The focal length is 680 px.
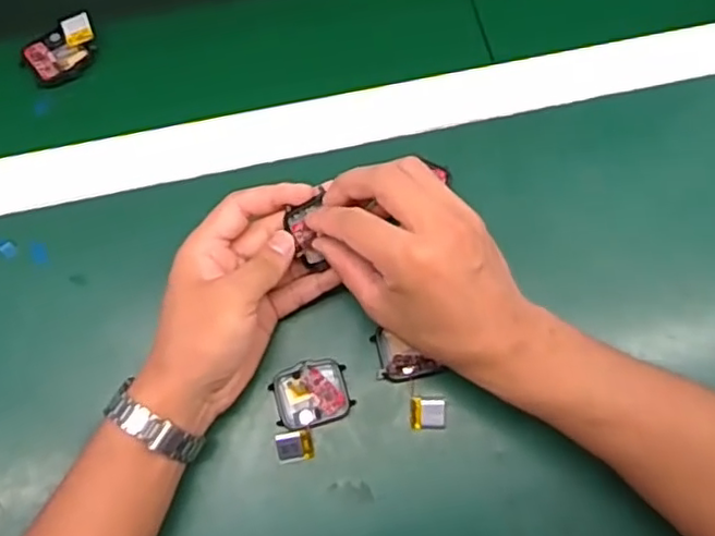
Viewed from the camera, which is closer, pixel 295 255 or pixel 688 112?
pixel 295 255

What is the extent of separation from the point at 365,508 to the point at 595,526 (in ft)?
0.441

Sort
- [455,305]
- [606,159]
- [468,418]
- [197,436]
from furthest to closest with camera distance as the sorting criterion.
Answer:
1. [606,159]
2. [468,418]
3. [197,436]
4. [455,305]

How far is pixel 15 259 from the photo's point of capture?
1.455 ft

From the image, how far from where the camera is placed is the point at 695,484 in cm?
35.4

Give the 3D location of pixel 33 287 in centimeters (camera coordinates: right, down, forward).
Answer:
(-21.0, 1.2, 44.1)

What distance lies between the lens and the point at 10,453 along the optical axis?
0.413 m

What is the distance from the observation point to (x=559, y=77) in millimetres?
503

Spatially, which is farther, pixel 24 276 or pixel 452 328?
pixel 24 276

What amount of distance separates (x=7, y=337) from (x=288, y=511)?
20.9cm

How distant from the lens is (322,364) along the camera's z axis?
1.396ft

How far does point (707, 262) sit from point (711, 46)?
163 mm

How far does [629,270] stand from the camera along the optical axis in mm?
453

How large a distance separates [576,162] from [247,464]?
29.5cm

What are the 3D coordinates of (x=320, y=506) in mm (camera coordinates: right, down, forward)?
(-22, 143, 408)

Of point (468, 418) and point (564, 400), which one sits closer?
point (564, 400)

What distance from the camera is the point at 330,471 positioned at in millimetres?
413

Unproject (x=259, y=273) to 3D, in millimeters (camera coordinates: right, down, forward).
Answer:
(-55, 3, 381)

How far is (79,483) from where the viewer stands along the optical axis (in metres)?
0.357

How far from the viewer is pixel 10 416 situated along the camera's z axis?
418 mm

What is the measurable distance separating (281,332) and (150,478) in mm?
117

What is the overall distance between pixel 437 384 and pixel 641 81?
0.264 m

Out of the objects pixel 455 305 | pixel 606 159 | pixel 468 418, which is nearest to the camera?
pixel 455 305
